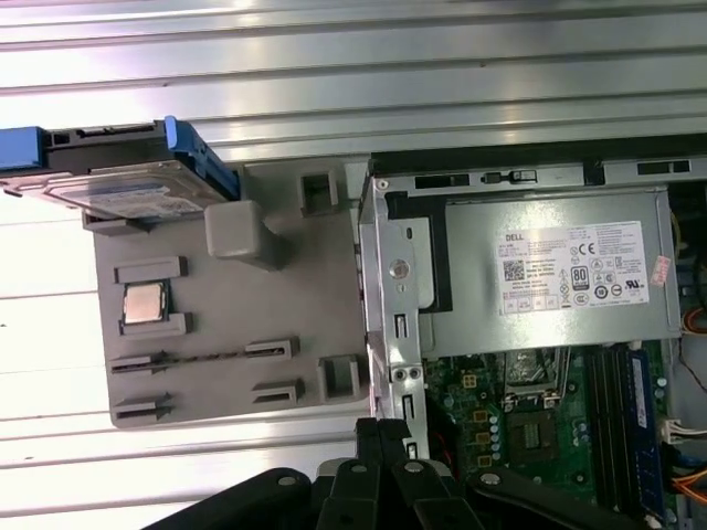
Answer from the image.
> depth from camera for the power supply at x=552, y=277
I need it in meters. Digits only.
0.222
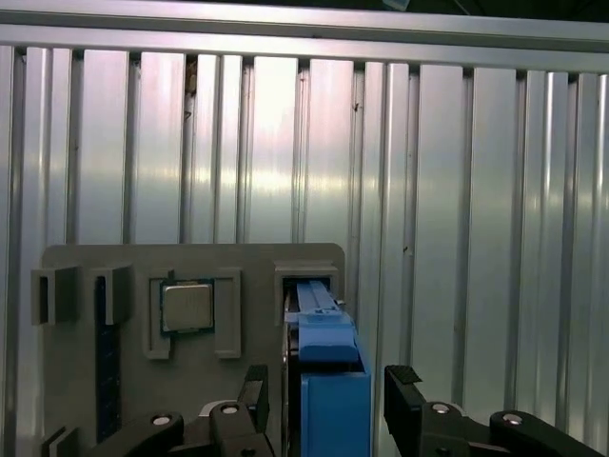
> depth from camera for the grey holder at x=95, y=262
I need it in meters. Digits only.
0.256
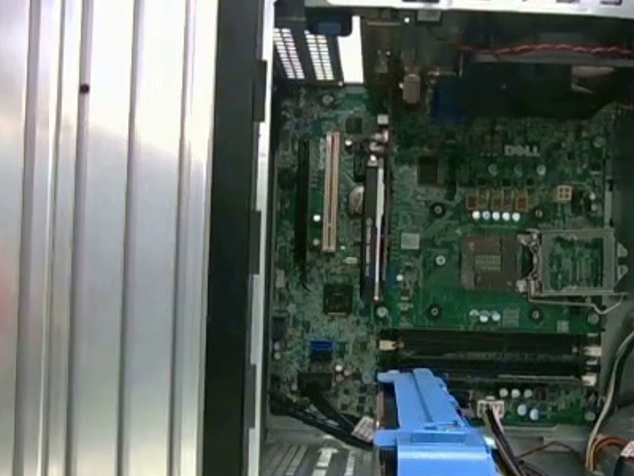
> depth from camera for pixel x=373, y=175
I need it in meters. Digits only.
0.400
